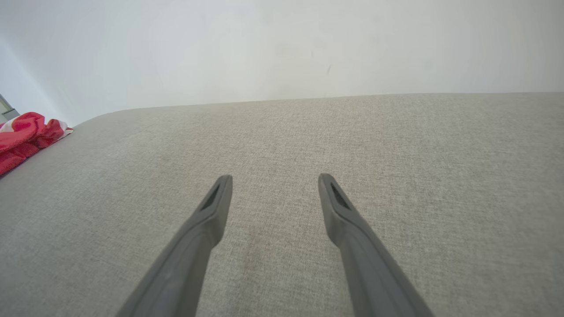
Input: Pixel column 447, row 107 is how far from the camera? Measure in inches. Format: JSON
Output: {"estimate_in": 8.8}
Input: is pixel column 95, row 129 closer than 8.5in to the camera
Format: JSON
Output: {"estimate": false}
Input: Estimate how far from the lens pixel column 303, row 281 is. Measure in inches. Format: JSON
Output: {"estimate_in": 4.4}
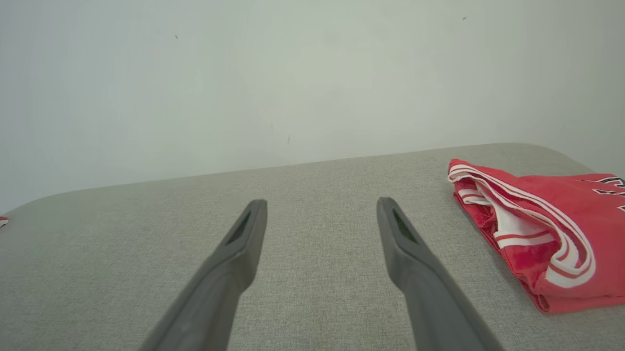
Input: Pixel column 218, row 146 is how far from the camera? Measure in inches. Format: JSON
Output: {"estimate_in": 26.9}
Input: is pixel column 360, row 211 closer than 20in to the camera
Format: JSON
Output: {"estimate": true}
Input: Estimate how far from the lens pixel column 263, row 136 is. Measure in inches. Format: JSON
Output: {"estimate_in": 26.0}
